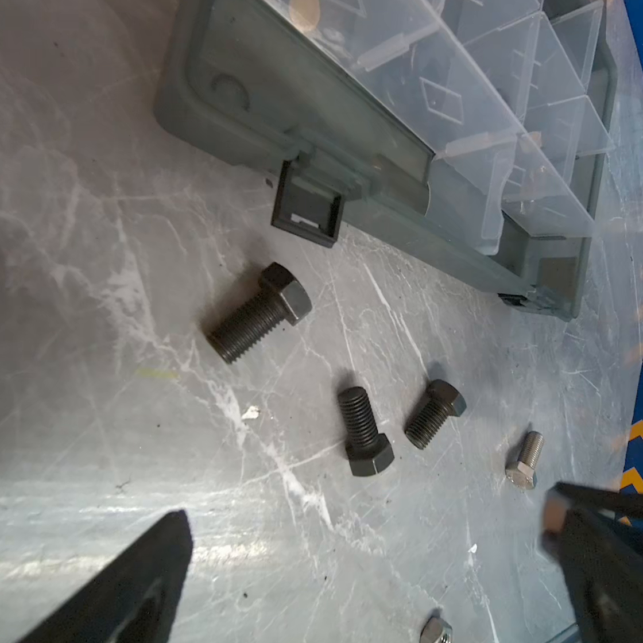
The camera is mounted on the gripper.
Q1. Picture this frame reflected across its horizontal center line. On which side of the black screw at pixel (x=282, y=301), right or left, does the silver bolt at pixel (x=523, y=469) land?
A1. right

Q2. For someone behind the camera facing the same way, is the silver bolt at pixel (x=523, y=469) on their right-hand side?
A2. yes

